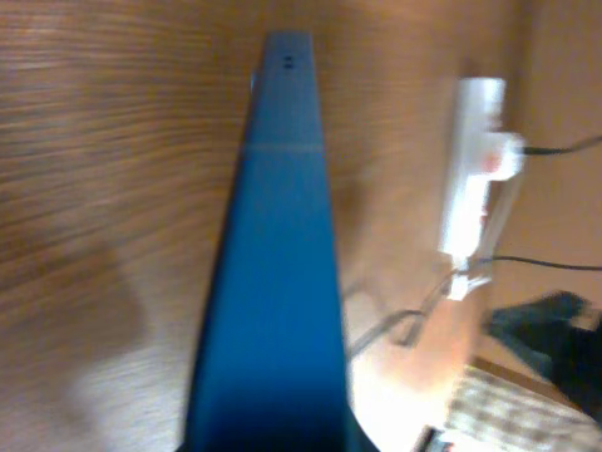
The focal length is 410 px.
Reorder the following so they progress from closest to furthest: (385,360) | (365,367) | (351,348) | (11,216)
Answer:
(11,216) → (351,348) → (365,367) → (385,360)

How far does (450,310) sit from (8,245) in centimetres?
58.0

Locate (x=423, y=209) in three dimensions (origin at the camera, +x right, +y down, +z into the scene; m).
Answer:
(0.121, -0.017, 0.408)

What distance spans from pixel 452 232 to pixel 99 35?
455 mm

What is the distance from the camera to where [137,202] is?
0.479 feet

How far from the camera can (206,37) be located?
15.7cm

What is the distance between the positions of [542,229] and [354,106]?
716mm

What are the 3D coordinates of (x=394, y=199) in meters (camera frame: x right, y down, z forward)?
(0.078, -0.022, 0.342)

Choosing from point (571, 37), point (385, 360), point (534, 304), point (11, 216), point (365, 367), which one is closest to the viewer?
point (11, 216)

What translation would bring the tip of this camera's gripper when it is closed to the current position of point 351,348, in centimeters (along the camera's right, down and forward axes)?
(4.4, 6.4, 23.3)

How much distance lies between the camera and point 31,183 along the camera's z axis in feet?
0.382

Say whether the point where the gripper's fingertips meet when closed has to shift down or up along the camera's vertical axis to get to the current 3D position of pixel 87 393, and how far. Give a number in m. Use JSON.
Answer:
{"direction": "down", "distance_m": 0.026}

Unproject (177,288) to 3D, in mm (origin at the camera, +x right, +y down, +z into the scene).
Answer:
(-52, 26, 169)

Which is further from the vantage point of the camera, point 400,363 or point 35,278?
point 400,363

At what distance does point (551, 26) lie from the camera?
726 mm

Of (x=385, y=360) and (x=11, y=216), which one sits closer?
(x=11, y=216)

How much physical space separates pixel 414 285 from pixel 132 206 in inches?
13.66

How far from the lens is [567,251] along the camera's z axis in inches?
31.21

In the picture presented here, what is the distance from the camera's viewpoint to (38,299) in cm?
12.4

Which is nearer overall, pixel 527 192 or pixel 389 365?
pixel 389 365

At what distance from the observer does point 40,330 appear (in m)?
0.126

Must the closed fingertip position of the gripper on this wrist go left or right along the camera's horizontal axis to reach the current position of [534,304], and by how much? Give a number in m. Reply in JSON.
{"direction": "right", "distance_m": 0.171}

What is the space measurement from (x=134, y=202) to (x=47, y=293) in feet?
0.133

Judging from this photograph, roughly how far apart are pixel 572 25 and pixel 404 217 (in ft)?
1.986

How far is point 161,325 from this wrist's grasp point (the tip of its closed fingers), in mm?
89

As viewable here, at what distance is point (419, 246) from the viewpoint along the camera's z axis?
42.0 cm

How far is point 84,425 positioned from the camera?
0.476 feet
